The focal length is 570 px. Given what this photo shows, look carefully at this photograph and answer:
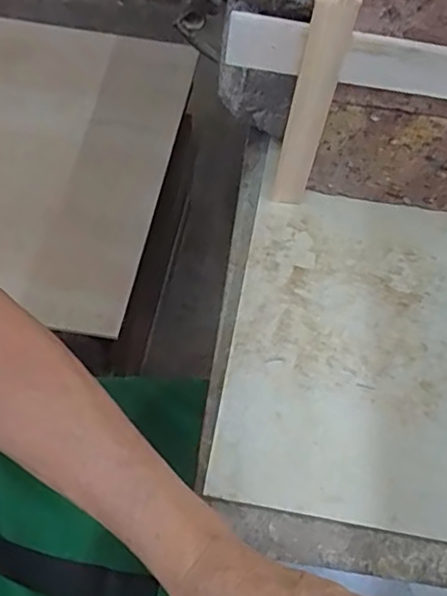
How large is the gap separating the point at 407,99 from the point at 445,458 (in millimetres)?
261

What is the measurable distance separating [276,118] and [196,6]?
119mm

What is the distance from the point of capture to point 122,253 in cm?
76.8

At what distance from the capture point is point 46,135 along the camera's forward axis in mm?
895

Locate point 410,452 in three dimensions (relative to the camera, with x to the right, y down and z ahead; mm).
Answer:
(130, 108, 390)

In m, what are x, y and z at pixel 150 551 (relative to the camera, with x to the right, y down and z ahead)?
(-0.038, 0.133, 0.299)

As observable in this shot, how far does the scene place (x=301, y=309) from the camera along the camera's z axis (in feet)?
1.480

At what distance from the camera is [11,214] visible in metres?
0.766

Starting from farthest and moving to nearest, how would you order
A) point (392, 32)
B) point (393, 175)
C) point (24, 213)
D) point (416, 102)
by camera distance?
point (24, 213), point (393, 175), point (416, 102), point (392, 32)

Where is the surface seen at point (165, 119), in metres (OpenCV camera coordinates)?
(-0.096, -0.298, 0.956)

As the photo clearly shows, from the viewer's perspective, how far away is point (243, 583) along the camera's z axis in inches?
10.86

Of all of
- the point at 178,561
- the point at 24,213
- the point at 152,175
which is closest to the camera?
the point at 178,561

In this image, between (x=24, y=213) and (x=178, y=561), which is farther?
(x=24, y=213)

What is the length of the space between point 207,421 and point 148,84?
2.500ft

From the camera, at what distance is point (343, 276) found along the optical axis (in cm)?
47.1

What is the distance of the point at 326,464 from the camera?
38.2 centimetres

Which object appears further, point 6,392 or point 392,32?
point 392,32

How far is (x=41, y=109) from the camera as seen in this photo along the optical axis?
0.942 metres

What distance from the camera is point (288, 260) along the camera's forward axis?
47.7 centimetres

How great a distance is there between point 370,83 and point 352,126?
4.9 centimetres

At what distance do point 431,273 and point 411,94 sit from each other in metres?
0.148

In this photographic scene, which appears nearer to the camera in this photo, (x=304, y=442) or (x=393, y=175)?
(x=304, y=442)

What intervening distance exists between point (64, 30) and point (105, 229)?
48.7cm
